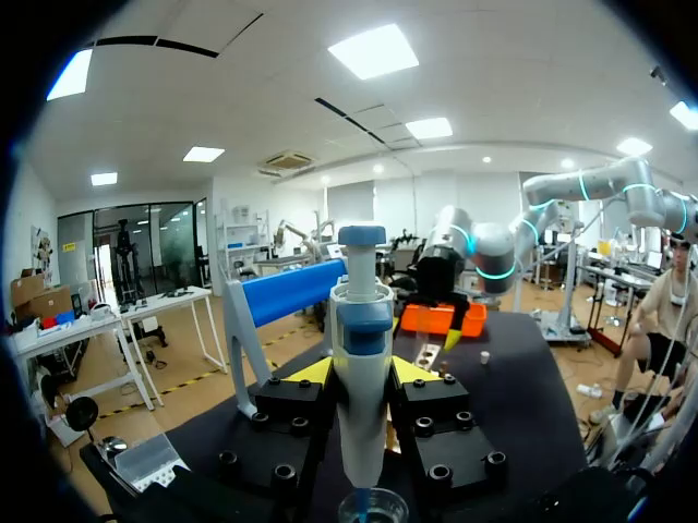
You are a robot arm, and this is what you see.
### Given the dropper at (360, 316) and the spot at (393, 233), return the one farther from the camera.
spot at (393, 233)

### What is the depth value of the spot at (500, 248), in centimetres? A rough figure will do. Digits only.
43

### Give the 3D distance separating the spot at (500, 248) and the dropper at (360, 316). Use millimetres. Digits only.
452

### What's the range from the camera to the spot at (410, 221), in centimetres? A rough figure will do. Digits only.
553

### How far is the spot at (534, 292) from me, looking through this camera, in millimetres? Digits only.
3362

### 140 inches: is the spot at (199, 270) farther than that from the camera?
Yes.

